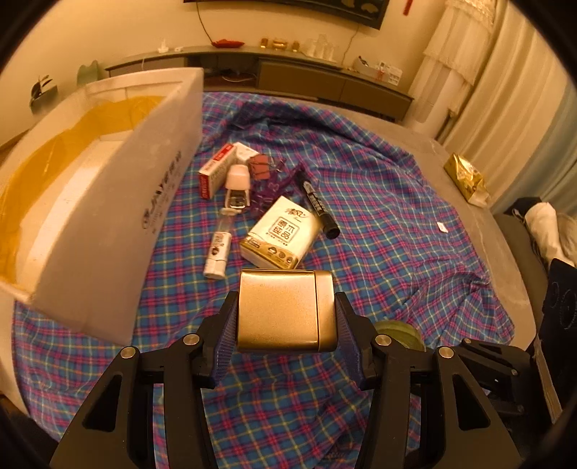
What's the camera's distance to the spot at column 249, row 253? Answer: 19.5 cm
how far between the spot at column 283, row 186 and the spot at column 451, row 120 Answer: 192.9 cm
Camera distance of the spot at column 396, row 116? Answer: 139.7 cm
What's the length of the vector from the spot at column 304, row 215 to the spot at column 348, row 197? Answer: 10.5 cm
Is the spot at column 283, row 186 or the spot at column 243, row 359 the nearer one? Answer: The spot at column 243, row 359
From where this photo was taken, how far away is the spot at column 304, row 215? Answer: 22.1 cm
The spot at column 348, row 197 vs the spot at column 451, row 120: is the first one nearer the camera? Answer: Yes
